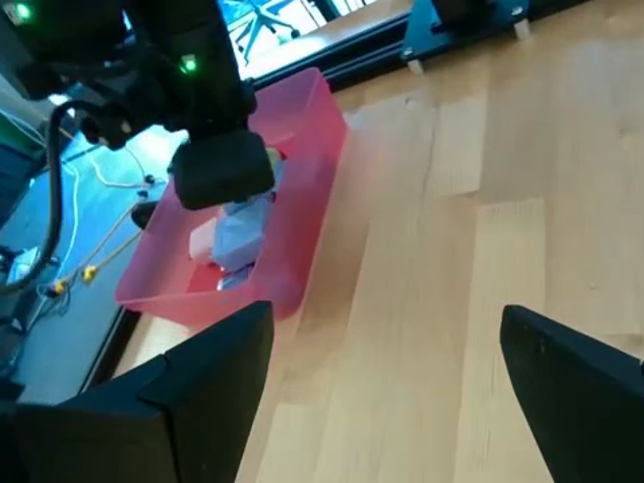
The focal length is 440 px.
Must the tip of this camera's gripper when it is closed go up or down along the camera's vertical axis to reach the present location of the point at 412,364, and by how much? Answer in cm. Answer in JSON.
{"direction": "down", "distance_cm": 6.1}

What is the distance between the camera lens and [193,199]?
284 millimetres

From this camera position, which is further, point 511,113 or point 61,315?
point 61,315

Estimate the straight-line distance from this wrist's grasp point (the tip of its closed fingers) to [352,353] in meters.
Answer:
0.215

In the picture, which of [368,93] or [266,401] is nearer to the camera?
[266,401]

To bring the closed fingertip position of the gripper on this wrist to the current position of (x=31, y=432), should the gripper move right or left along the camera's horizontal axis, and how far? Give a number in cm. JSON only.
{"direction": "left", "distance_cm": 4.1}

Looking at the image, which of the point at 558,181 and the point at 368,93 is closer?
the point at 558,181

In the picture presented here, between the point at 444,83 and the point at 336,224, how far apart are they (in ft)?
0.578

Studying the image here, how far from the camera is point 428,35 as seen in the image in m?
0.435

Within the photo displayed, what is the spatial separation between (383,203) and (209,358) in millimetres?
318

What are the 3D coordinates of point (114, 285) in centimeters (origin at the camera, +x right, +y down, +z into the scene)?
(-116.3, 24.6, 249.5)

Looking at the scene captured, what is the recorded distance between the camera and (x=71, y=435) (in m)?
0.042

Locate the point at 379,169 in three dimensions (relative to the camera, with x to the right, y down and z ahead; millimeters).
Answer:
(54, -67, 406)

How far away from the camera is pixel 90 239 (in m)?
3.032

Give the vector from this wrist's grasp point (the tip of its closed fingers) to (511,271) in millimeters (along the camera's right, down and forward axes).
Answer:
(108, -1, 167)

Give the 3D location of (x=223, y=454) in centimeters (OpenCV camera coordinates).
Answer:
(-1.8, 3.8, 7.8)

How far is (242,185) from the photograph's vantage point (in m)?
0.285

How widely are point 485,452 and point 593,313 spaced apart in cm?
9.8

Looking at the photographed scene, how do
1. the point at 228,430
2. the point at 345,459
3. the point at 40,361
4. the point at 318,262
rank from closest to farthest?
the point at 228,430 < the point at 345,459 < the point at 318,262 < the point at 40,361

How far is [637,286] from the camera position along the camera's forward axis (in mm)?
228

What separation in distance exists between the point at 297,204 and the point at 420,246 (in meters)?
0.113

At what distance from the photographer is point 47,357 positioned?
2.489 meters

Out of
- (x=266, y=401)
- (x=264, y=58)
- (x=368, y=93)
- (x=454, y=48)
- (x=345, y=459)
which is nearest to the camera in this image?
(x=345, y=459)

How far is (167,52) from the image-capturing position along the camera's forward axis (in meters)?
0.270

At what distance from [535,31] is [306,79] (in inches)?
8.92

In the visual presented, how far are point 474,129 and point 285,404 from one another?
27.1 centimetres

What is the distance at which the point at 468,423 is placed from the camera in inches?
9.53
